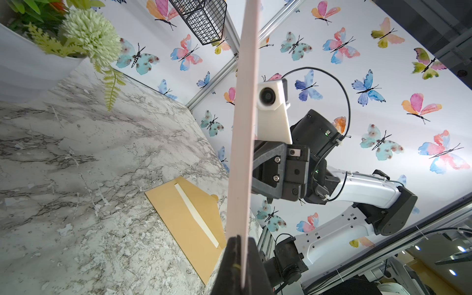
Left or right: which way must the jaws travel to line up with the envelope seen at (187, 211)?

left

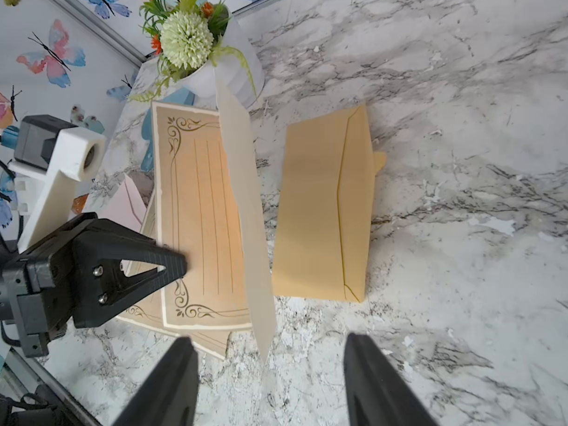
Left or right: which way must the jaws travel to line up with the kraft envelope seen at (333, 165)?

right

